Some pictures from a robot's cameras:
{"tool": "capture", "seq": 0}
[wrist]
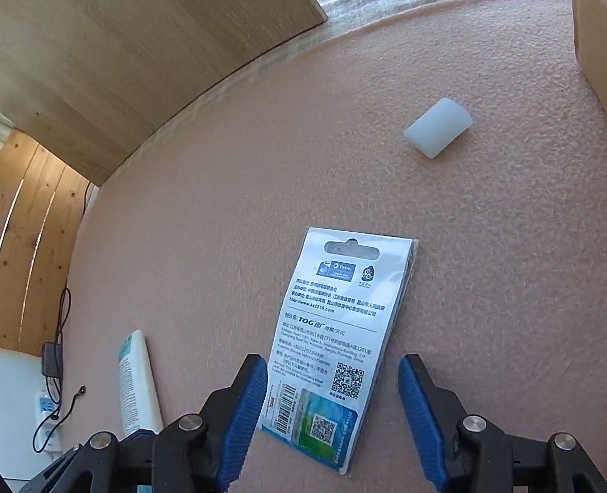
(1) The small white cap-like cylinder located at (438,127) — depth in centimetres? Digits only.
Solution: 13.3
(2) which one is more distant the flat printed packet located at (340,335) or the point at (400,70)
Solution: point at (400,70)
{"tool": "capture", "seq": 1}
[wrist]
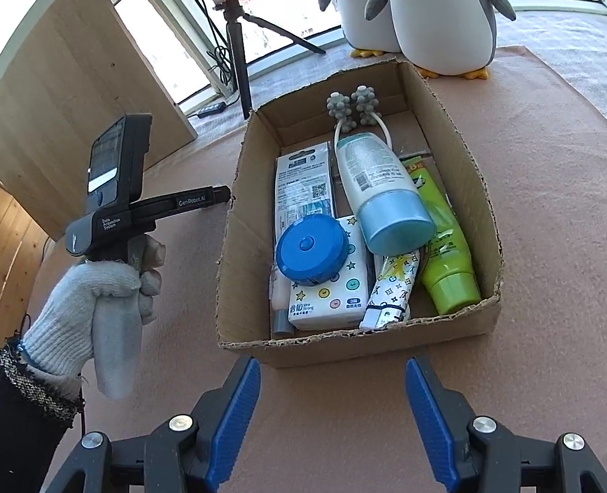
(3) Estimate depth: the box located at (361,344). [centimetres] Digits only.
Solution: 16.0
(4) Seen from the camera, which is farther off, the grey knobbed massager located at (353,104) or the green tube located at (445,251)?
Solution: grey knobbed massager
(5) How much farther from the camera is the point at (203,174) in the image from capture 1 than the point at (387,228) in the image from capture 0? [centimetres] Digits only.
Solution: 27.9
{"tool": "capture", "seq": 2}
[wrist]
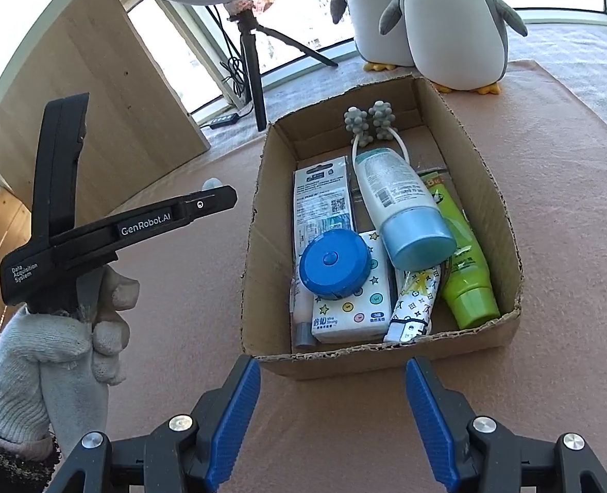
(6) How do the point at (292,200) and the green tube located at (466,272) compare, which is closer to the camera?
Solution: green tube located at (466,272)
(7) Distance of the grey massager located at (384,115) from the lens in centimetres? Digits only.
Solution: 29.1
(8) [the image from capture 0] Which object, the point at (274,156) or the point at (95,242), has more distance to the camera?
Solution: point at (95,242)
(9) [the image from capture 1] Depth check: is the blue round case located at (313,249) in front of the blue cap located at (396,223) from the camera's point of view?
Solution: No.
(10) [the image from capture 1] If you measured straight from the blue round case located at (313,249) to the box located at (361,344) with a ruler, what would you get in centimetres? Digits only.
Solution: 7.0
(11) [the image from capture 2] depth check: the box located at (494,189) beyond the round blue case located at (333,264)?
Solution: No.
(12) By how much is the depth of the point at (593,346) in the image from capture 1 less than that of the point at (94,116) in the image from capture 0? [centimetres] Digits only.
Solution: 26.1
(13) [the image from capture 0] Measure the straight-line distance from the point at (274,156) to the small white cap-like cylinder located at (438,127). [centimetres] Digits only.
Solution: 11.5
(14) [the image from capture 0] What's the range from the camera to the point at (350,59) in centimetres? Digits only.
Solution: 20.6
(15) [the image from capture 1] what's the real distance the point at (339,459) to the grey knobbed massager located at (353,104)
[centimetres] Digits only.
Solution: 31.2
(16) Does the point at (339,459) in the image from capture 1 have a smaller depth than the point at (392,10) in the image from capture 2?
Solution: Yes.
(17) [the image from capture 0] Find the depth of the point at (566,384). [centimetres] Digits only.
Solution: 7.6
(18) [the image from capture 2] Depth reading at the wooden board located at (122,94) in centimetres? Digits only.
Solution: 44.2
